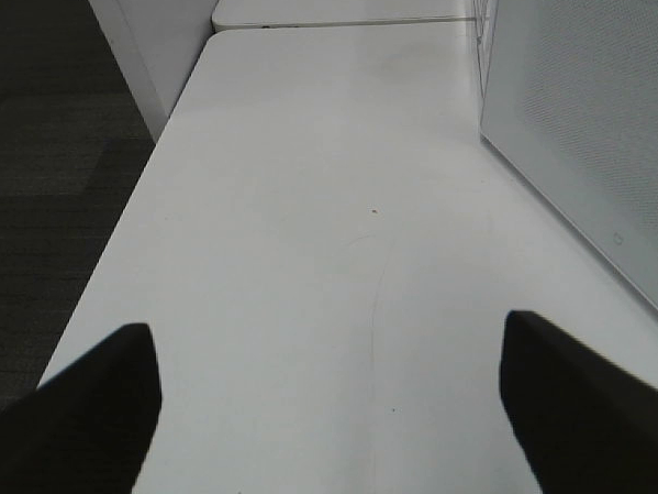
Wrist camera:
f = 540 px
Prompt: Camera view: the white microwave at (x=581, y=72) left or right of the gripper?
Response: That's right.

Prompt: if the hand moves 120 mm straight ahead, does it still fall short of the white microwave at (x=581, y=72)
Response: yes

